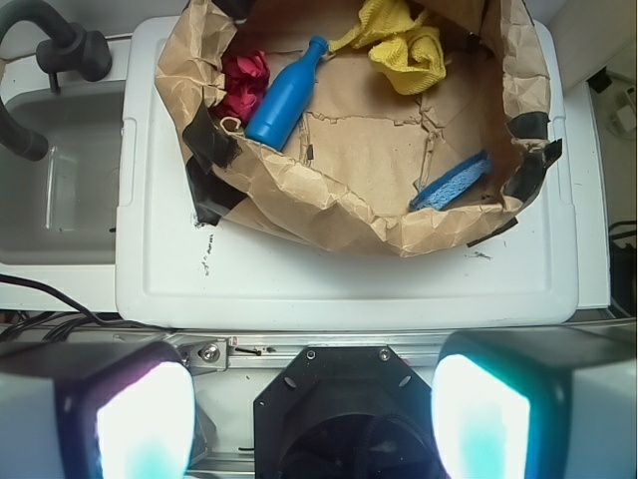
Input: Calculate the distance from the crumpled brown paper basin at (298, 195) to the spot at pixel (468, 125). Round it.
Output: Roughly 21 centimetres
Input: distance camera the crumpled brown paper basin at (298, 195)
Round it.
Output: Roughly 18 centimetres
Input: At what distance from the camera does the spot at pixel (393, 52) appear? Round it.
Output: Roughly 27 centimetres
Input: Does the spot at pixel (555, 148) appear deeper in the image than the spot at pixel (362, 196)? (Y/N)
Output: N
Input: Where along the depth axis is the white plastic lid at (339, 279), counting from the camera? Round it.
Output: Roughly 28 centimetres
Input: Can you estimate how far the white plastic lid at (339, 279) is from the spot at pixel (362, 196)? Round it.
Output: Roughly 8 centimetres
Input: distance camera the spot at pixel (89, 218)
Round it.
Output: Roughly 31 centimetres
